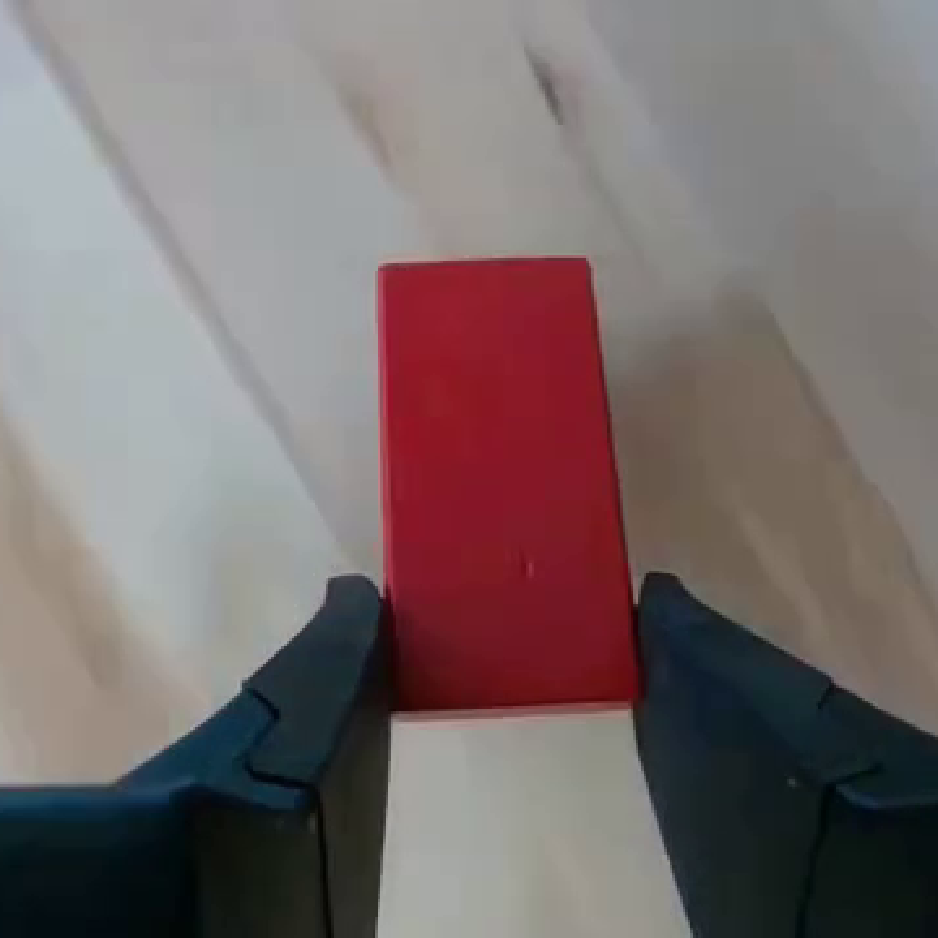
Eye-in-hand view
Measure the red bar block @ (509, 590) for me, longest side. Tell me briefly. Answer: 5.8 cm, roughly.
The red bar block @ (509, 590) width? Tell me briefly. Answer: 2.9 cm wide.
